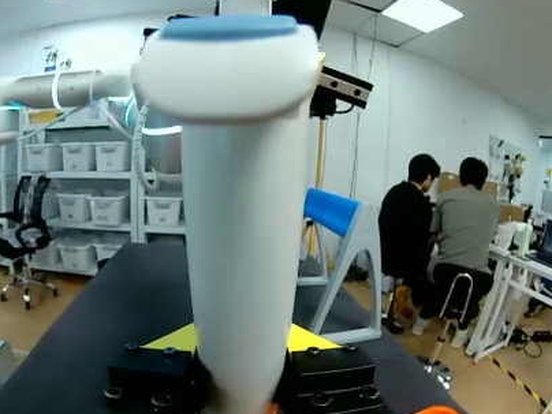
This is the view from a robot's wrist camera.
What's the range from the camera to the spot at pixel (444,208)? approx. 1.399 m
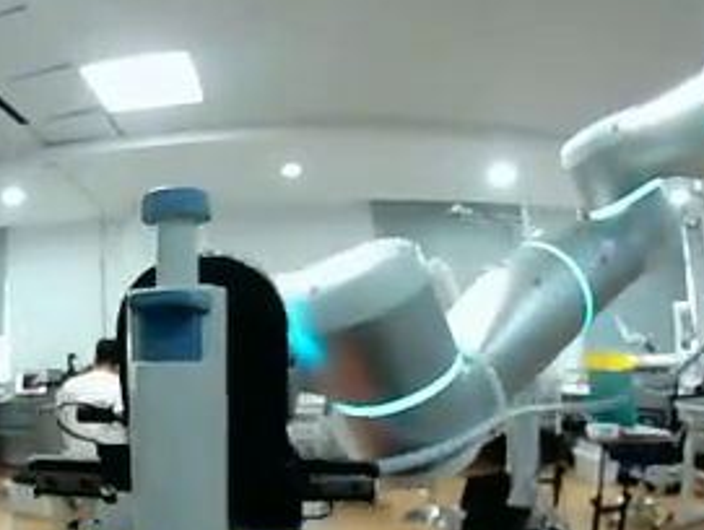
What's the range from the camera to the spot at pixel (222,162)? approx. 4.125 m
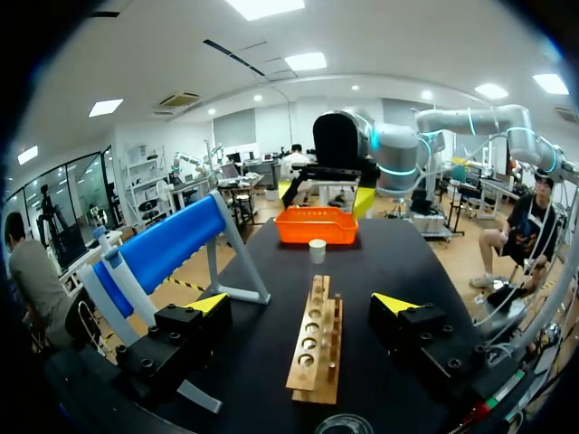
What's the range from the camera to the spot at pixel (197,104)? approx. 3.420 m
